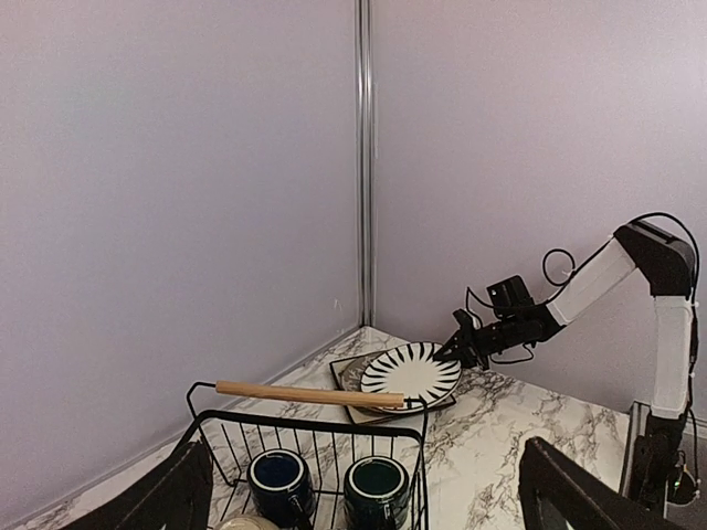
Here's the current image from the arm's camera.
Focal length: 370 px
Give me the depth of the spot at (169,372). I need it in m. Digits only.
0.591
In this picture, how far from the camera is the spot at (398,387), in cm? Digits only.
70.2
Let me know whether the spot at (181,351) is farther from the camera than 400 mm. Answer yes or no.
yes
